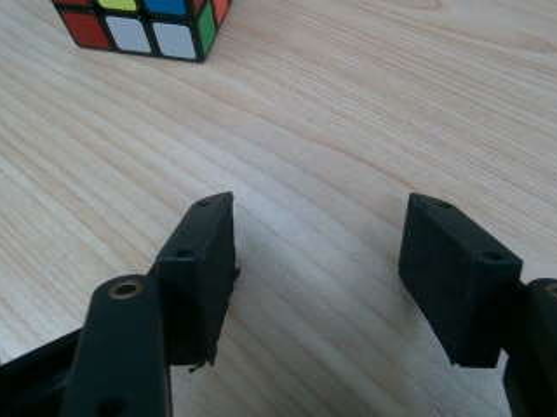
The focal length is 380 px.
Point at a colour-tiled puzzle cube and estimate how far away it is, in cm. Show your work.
Position in the image: (155, 28)
Opposite edges: (70, 31), (216, 31)
Apparent size = 216 - 70 = 146 px
True size ≈ 5.7 cm
Distance = focal length * true size / apparent size = 380 * 5.7 / 146 = 14.8 cm
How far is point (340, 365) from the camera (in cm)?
9.6
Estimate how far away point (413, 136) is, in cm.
13.2
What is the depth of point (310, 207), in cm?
11.9
